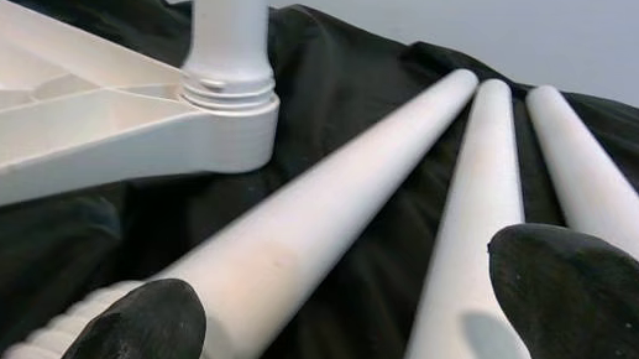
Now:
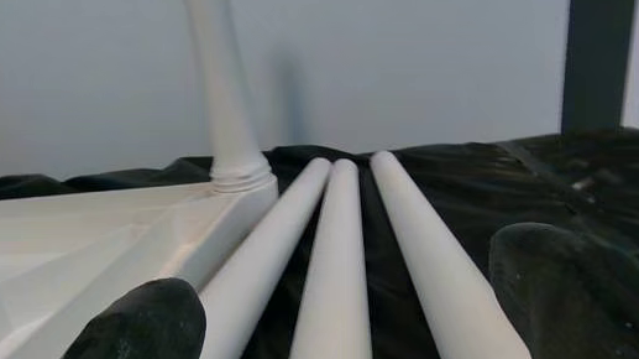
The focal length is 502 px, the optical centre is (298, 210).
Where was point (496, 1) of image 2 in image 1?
out of view
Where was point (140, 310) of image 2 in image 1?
on the gripper
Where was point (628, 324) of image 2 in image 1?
on the gripper
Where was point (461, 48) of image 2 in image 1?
out of view
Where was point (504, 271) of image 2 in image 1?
on the gripper
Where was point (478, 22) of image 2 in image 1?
out of view
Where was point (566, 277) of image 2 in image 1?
on the gripper
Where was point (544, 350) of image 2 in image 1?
on the gripper
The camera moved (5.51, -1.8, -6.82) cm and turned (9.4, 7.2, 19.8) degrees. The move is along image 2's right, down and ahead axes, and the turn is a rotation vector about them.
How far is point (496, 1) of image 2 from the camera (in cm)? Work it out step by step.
Match in image 1: out of view, so can't triangulate
Depth by eye ≈ 55.9 cm
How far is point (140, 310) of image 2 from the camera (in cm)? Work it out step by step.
Match in image 1: it moves with the camera, so can't triangulate
Depth by eye ≈ 7.8 cm
